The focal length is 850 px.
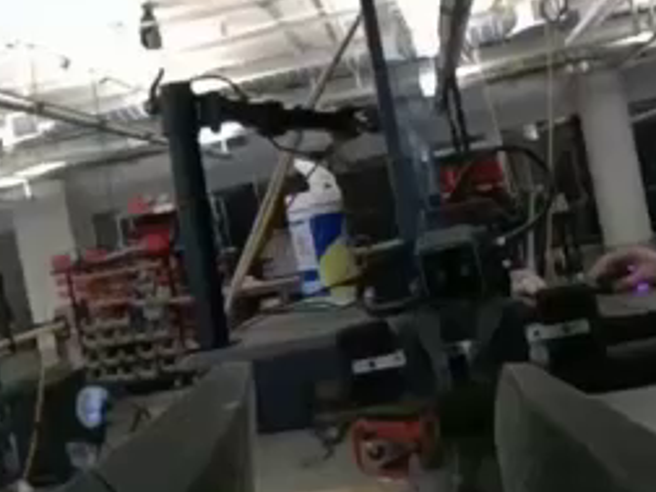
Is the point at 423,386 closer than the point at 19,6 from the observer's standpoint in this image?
Yes

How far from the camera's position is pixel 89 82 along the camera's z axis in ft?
16.011

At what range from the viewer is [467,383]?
0.736m

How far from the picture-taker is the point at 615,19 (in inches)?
182.83

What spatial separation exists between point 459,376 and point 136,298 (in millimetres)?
3400

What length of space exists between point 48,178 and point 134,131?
0.566 m

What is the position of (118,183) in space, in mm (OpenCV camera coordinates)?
(-1225, -364, 4889)

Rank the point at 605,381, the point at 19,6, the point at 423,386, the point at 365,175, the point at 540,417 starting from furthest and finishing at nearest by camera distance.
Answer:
1. the point at 19,6
2. the point at 365,175
3. the point at 605,381
4. the point at 423,386
5. the point at 540,417

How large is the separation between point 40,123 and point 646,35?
3.438 metres

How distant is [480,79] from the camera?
4673mm

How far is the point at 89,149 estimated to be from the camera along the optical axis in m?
4.872

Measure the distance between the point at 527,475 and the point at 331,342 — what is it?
3.276ft

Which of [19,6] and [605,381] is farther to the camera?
[19,6]

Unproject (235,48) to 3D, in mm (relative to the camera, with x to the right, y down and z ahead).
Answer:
(-538, -1145, 4878)

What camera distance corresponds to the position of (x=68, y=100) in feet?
15.943

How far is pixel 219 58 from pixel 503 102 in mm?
1630

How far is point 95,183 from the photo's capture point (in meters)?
4.876

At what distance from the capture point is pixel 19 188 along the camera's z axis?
4.820m

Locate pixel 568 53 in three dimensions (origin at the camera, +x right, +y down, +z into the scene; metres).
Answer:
(1.315, -1.056, 4.663)

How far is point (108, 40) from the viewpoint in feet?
15.278

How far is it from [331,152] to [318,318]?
339 millimetres

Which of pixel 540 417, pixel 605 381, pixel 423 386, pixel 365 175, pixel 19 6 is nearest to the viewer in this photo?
pixel 540 417
